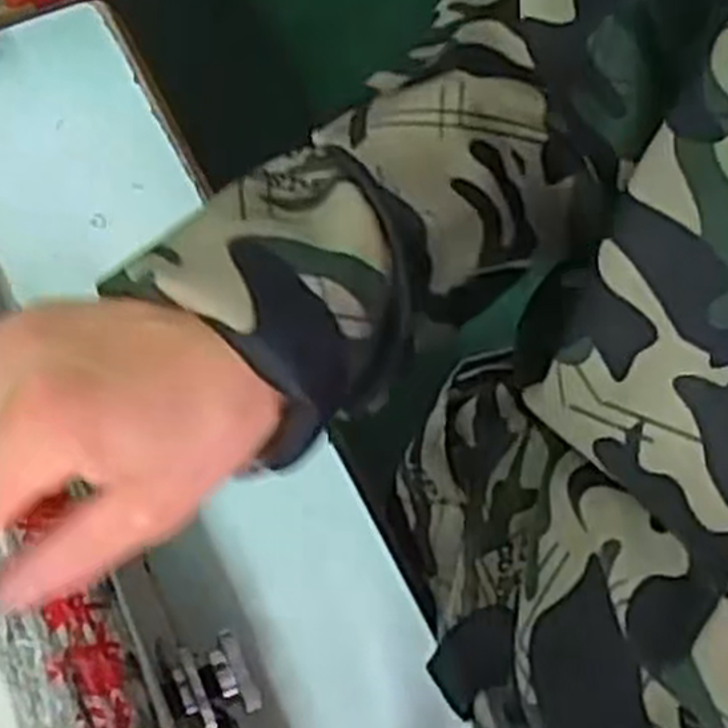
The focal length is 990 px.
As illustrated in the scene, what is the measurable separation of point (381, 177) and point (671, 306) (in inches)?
3.59

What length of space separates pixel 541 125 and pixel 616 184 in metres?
0.032

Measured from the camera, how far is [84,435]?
267mm

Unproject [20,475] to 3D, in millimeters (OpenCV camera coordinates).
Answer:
(-94, 31, 265)

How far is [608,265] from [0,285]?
0.262m

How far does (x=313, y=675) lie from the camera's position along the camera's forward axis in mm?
513

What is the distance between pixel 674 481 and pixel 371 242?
0.340ft

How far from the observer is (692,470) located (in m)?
0.283

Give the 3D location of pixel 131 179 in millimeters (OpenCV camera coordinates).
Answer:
(-141, -112, 583)

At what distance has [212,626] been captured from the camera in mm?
506

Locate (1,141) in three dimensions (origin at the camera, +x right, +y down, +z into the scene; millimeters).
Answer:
(-222, -136, 575)

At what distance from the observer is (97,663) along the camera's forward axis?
1.184 ft

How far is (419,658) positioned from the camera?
52.2cm

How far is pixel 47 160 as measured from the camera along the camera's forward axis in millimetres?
582

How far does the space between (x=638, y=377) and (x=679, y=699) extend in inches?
3.25

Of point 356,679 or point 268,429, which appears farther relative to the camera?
point 356,679

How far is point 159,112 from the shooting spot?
606mm

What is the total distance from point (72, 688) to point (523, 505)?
8.14 inches

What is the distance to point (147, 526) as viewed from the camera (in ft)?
0.958

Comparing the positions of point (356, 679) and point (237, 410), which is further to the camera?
point (356, 679)
